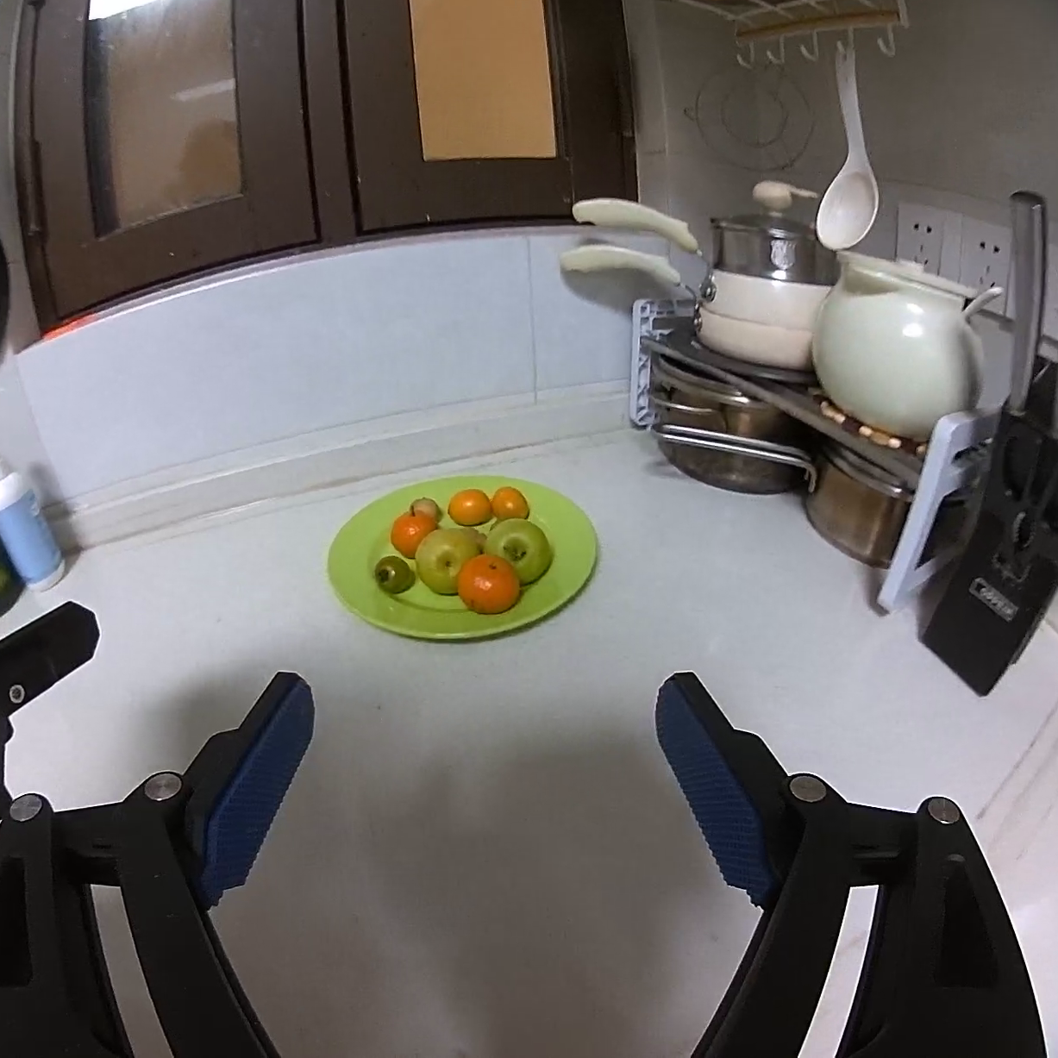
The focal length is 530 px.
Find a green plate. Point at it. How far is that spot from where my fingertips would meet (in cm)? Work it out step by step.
Where the fingertips would meet: pixel (489, 676), depth ≈ 12.9 cm
Green plate: pixel (416, 612), depth ≈ 37.6 cm
Forward = object depth - fingertip depth = 37.6 - 12.9 = 24.7 cm
Right of the fingertips ≈ -5.0 cm
Down from the fingertips ≈ 2.3 cm
Distance = sqrt(forward^2 + right^2 + down^2) = sqrt(24.7^2 + (-5.0)^2 + 2.3^2) = 25.3 cm
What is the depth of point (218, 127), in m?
0.408
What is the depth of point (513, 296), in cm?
54.3
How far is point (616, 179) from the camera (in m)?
0.555
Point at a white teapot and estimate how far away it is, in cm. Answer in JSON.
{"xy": [896, 343], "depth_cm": 27.0}
